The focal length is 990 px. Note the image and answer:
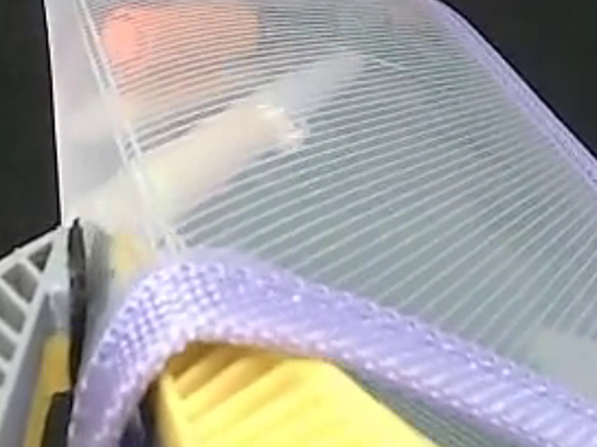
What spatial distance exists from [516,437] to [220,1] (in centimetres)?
14.2

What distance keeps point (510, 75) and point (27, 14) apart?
137mm

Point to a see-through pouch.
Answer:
[398,180]

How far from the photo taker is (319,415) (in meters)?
0.106

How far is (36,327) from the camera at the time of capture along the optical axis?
0.385ft

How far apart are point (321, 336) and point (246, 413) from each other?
0.048 ft

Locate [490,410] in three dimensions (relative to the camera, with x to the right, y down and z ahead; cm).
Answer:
(2.4, 2.4, 13.3)

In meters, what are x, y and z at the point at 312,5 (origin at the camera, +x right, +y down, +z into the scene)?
(0.004, -0.056, 0.250)

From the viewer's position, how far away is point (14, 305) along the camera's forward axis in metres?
0.120

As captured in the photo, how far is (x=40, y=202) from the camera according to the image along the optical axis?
0.259 metres

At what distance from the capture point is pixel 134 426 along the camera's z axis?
0.122 meters

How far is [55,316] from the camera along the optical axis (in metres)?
0.126

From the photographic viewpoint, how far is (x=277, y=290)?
0.395ft

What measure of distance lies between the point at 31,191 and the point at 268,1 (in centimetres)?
8.0

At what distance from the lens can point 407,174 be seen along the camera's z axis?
217 mm
